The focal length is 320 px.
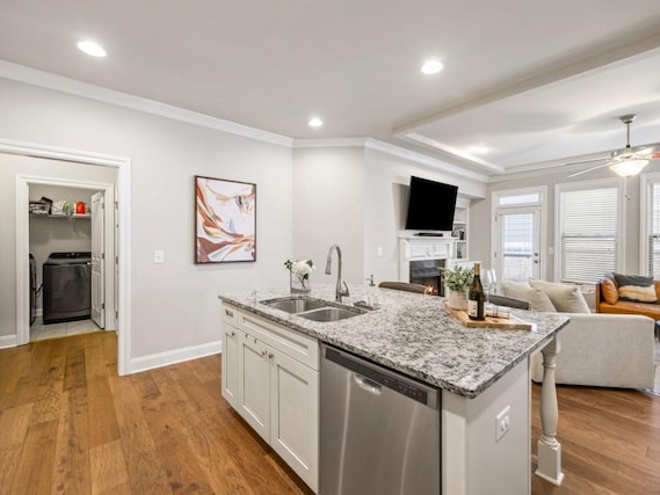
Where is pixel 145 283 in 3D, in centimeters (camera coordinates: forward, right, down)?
(322, -186, 36)

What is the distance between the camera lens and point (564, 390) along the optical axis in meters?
2.82

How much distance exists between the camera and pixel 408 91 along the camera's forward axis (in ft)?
9.96

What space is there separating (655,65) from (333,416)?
3.50 metres

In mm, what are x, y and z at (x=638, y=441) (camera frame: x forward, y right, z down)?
(2110, 1996, 1254)

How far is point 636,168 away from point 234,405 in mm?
4588

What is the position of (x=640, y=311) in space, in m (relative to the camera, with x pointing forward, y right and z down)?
(4.17, 3.97, 0.81)

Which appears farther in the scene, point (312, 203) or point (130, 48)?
point (312, 203)

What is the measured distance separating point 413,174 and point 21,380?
17.1ft

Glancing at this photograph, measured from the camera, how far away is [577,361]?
111 inches

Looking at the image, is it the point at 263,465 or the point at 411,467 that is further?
the point at 263,465

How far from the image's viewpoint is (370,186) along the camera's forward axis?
438 centimetres

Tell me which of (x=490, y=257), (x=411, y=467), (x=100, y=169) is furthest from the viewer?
(x=490, y=257)

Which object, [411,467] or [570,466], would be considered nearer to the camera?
[411,467]

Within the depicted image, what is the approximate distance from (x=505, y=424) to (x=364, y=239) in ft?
10.3

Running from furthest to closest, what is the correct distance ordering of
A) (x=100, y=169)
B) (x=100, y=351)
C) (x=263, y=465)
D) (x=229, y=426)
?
(x=100, y=169) → (x=100, y=351) → (x=229, y=426) → (x=263, y=465)

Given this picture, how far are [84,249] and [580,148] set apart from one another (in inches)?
324

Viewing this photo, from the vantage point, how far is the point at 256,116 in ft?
11.7

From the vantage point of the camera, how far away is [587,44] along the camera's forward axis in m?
2.36

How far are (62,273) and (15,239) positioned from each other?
103cm

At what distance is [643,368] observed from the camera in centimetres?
272

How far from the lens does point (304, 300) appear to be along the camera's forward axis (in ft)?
7.94

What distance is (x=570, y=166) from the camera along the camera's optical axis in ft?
18.8
